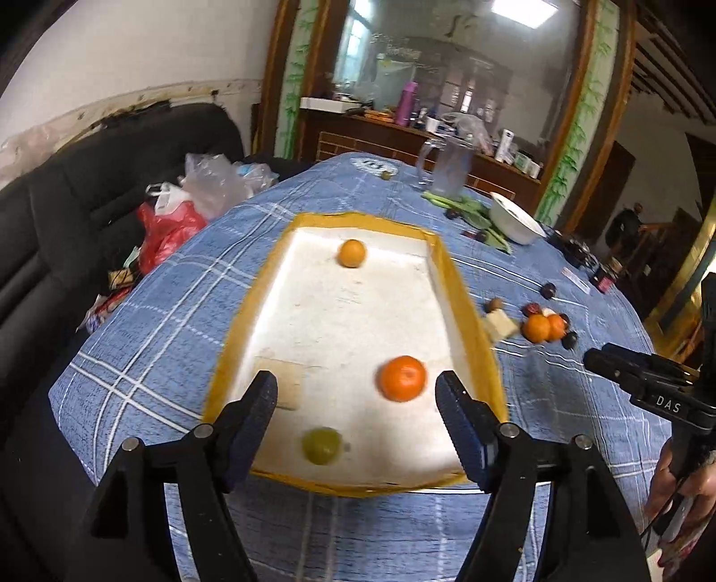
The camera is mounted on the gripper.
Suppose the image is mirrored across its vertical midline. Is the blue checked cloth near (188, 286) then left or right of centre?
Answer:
right
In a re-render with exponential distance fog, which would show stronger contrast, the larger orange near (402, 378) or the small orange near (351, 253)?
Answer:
the larger orange
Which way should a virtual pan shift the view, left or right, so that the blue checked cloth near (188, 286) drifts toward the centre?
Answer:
left
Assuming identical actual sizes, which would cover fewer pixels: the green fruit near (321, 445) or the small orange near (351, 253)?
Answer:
the small orange
